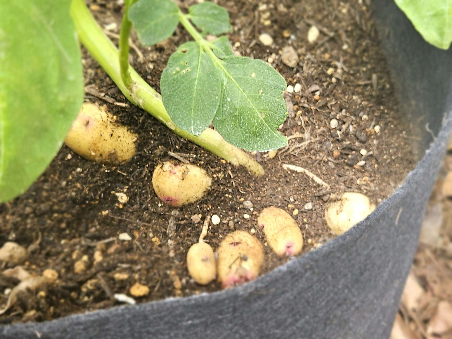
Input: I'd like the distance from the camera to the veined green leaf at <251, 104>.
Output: 0.404 m
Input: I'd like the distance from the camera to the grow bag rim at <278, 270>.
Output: 0.371 m
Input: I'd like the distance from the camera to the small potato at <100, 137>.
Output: 0.435 m
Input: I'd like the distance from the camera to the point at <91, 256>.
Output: 0.398 m
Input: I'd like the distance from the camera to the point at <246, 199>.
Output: 0.438 m
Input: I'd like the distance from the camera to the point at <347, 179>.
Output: 0.440 m
